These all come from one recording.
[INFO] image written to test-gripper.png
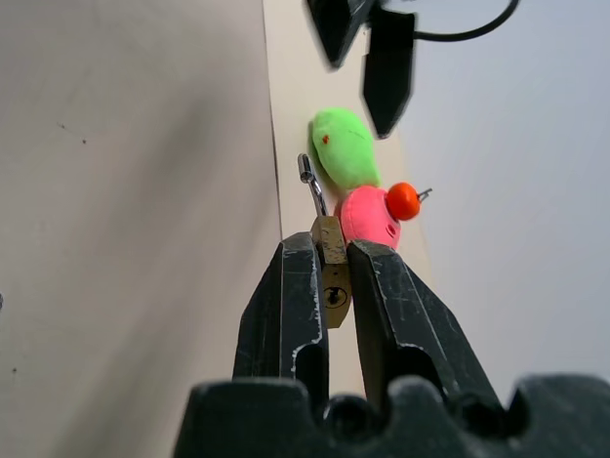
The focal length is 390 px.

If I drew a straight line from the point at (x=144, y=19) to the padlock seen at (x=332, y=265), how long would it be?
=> 25.3 centimetres
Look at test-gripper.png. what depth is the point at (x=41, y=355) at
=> 15.1 centimetres
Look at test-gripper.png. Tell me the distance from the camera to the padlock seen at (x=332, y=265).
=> 9.2 centimetres
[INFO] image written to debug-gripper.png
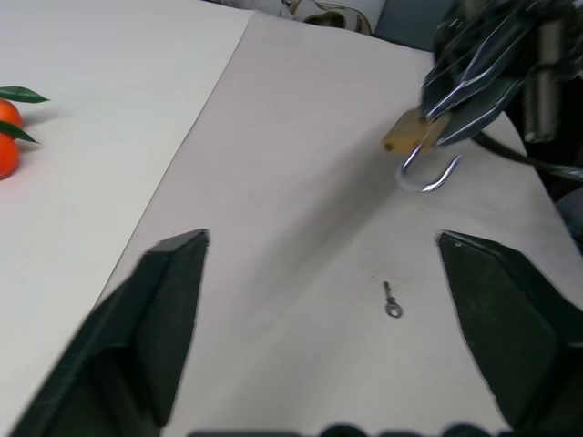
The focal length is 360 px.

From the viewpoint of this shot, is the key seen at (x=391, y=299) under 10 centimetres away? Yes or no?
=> no
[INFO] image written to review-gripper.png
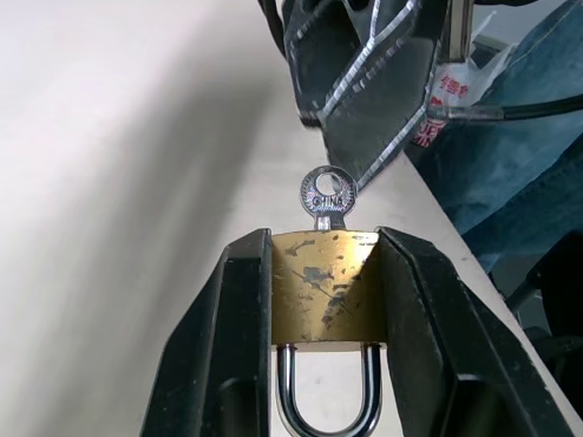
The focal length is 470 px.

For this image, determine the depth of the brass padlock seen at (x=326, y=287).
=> 9.1 centimetres
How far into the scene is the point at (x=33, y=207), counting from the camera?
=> 21.8 centimetres
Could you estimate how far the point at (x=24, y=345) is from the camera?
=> 17.9 centimetres
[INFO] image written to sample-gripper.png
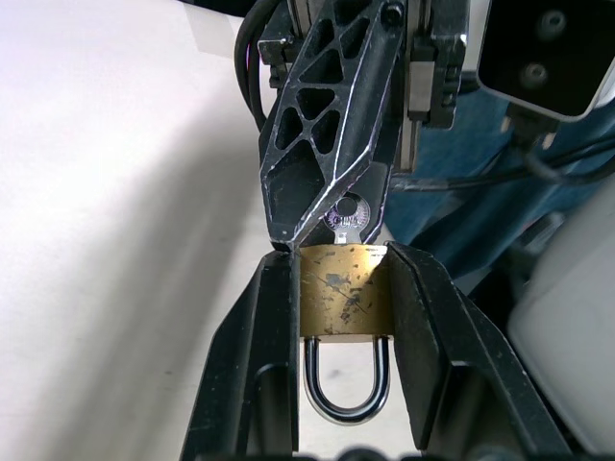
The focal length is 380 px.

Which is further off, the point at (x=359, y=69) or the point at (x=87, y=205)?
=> the point at (x=87, y=205)
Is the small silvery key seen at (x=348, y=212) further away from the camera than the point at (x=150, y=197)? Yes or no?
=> no
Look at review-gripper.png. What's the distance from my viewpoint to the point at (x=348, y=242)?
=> 9.4 centimetres
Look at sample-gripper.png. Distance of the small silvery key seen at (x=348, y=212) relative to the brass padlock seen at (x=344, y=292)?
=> 2.2 centimetres
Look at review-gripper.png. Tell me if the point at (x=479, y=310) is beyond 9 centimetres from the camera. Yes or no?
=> no
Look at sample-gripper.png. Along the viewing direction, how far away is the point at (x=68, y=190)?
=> 23.0 centimetres
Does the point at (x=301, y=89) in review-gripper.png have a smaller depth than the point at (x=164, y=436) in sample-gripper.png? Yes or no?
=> yes
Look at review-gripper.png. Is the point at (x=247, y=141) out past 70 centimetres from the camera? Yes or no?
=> no
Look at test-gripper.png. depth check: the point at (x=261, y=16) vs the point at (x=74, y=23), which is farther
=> the point at (x=261, y=16)
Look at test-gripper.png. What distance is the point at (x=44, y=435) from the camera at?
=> 14.4 centimetres
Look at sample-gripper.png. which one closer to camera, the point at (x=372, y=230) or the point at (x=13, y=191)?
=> the point at (x=372, y=230)
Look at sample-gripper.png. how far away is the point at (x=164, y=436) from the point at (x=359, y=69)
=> 17.3 centimetres
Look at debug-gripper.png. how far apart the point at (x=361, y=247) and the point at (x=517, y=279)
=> 21.4 centimetres
